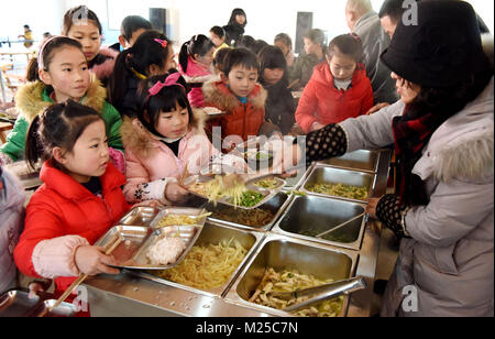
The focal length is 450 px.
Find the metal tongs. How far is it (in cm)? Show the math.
Pixel: (321, 293)
Opposite edges: (270, 295), (365, 283)
Size in pixels = sqrt((365 - 270)^2 + (295 - 283)^2) = 96 px
Actual size: about 22.9 cm
Distance from the camera = focal length * actual size / size in pixels = 450 * 22.9 / 96 = 107.3 cm
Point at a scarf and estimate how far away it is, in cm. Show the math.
Pixel: (413, 152)
Opposite edges: (407, 205), (416, 108)
Size in pixels = sqrt((416 - 407)^2 + (205 - 108)^2) = 97 px
Actual size: about 24.9 cm
Distance from the camera = focal length * actual size / size in pixels = 450 * 24.9 / 97 = 115.5 cm
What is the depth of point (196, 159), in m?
1.681
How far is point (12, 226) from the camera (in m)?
1.262
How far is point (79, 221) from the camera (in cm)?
130.1
